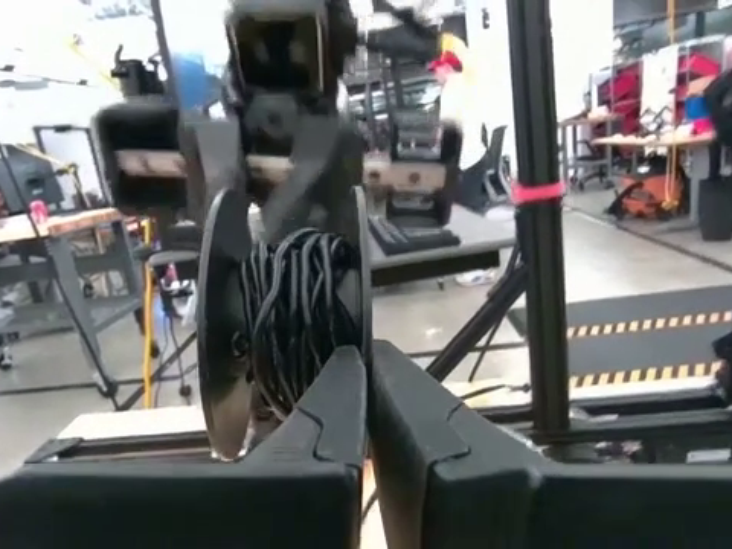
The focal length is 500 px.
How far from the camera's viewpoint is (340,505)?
0.04 metres

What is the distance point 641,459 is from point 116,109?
0.69m

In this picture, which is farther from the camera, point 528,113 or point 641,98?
point 641,98

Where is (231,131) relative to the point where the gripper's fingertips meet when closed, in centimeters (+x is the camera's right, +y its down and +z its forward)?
(-6.2, -8.5, 11.2)

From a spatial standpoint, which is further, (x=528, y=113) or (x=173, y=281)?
(x=173, y=281)

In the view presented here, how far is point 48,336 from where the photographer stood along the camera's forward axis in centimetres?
377.8

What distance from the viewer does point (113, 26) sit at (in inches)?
150.70

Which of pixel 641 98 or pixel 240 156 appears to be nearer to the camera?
pixel 240 156

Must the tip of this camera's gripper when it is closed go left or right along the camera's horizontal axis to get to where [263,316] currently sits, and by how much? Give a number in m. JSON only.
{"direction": "left", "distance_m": 0.025}

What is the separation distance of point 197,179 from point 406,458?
0.19 meters

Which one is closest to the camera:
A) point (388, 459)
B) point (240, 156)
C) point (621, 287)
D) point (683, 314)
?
point (388, 459)

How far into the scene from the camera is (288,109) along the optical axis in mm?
239

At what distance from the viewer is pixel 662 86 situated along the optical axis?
4792mm

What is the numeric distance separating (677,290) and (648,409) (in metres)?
2.74

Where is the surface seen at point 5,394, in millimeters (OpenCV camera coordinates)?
(-2217, 737, 2824)

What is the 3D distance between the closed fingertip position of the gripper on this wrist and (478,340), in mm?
519

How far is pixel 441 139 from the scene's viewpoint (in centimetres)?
24.5

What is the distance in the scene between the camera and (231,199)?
0.13 metres

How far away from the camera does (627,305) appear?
2.85m

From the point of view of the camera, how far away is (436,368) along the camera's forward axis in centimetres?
61.5

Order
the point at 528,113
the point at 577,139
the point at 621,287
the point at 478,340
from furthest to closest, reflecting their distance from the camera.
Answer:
the point at 577,139 > the point at 621,287 > the point at 478,340 > the point at 528,113

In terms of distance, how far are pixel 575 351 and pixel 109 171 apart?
2465 mm

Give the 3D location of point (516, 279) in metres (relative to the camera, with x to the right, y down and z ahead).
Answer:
(0.171, 0.006, 0.587)

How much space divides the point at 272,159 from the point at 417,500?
0.20 metres

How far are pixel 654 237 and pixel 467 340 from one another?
4147 millimetres

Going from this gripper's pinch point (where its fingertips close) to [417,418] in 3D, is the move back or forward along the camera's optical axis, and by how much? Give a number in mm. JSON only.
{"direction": "back", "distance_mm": 39}

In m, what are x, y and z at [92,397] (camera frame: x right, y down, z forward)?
(-1.558, 0.700, 2.667)
